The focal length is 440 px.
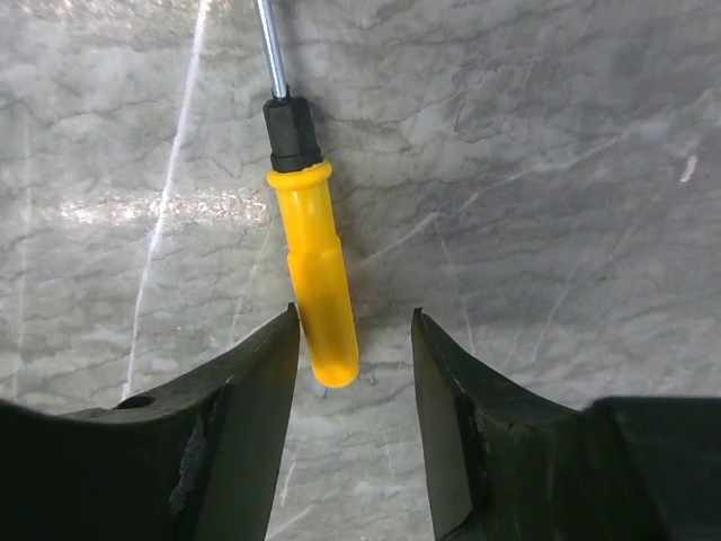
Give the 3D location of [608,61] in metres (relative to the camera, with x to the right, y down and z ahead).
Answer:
(0.070, -0.060, 0.128)

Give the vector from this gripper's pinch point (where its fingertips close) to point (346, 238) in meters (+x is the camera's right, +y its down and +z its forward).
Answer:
(-0.002, -0.028, 0.001)

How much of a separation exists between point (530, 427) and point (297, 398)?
0.15m

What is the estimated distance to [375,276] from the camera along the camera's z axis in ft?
0.52

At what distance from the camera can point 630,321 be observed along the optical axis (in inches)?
6.66

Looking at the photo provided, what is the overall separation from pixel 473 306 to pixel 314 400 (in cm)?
7.5

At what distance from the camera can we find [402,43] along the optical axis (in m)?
0.12

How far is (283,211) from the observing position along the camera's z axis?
0.13 meters

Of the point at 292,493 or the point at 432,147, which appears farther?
the point at 292,493

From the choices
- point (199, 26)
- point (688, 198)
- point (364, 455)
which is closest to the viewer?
point (199, 26)

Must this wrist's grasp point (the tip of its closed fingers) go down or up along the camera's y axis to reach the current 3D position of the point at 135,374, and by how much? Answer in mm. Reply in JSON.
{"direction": "down", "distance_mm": 24}

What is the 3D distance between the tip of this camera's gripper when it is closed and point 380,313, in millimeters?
18

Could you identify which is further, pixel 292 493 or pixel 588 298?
pixel 292 493

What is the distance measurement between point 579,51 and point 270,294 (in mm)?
124

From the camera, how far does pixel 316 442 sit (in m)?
0.19

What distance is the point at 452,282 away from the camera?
15.9 cm

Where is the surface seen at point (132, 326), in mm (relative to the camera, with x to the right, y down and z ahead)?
(-87, 22, 163)

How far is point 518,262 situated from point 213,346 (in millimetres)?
117

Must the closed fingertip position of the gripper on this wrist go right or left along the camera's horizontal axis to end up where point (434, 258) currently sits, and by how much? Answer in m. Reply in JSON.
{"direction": "right", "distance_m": 0.028}

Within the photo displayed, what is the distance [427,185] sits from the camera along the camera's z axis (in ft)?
0.47

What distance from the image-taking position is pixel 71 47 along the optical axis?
4.80 inches

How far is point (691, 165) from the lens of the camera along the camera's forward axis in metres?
0.14

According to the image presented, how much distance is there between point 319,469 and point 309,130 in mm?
151

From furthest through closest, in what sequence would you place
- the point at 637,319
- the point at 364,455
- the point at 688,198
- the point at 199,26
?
the point at 364,455 > the point at 637,319 > the point at 688,198 > the point at 199,26

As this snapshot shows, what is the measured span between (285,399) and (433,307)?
0.212 ft

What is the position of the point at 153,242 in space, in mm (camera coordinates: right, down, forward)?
(-72, -8, 149)

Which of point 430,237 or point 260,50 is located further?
point 430,237
